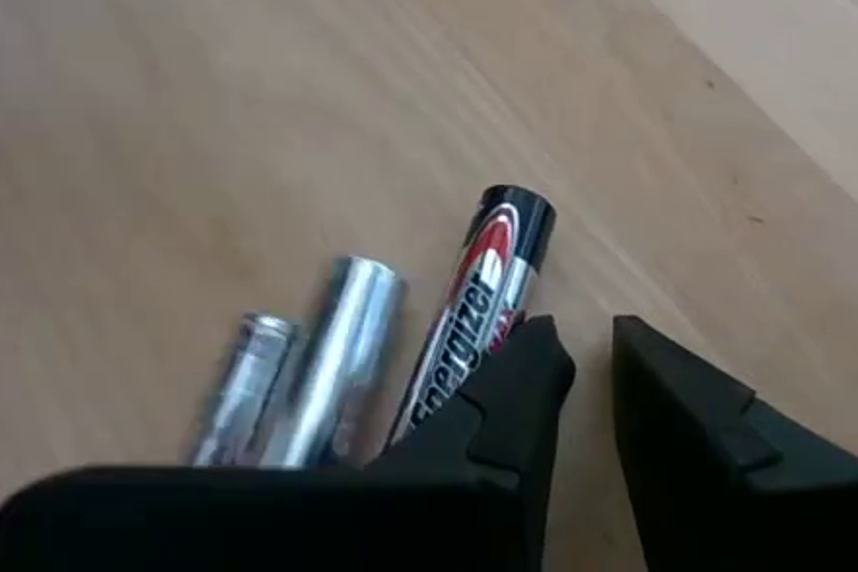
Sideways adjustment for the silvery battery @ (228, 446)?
2 inches left, more or less.
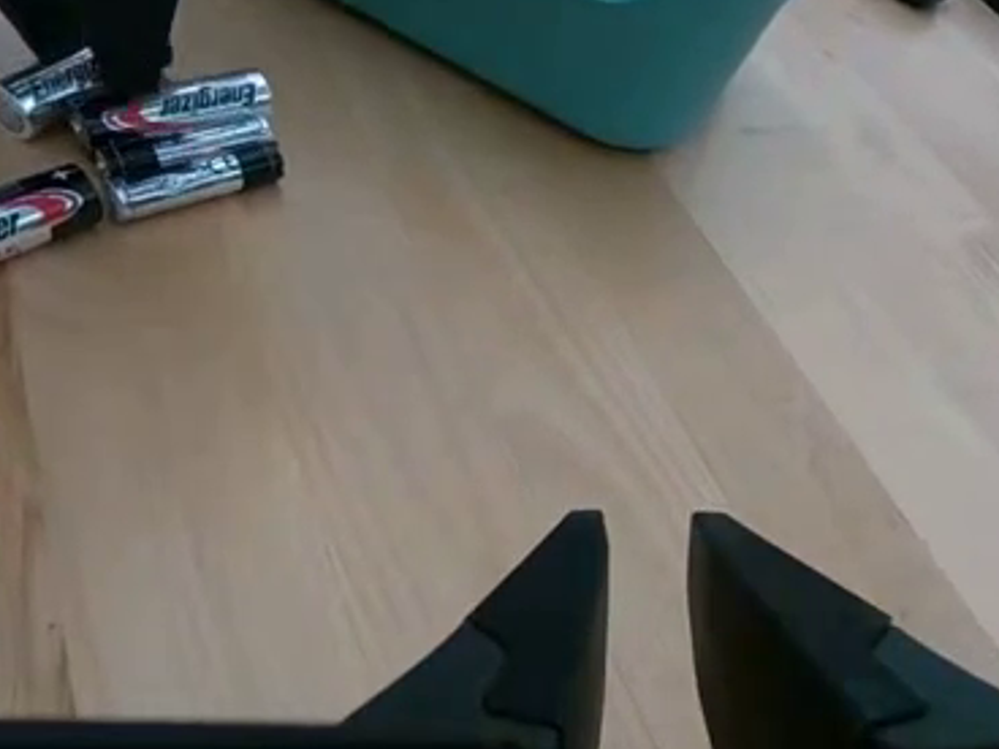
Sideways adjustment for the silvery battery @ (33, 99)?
6 inches left, more or less.
